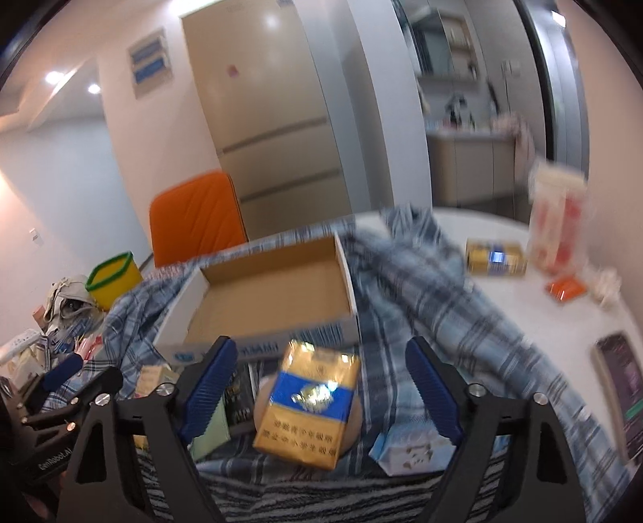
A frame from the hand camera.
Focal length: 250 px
Taking pixel (397, 335) as the reference, how far behind it is pixel (239, 122) in depth? Answer: 649 millimetres.
Please determine how far apart pixel (318, 299) and pixel (170, 155) are. Answer: 1605 millimetres.
If I drew a straight line from pixel (264, 431) to pixel (397, 335), how long would it be? Answer: 148 millimetres.
What is the direct line distance between pixel (379, 398) and pixel (239, 122)? Answer: 1083 millimetres.
Verify: pixel (264, 431) has smaller depth from the camera than pixel (483, 316). Write 1 for yes and 0 for no. Answer: 1
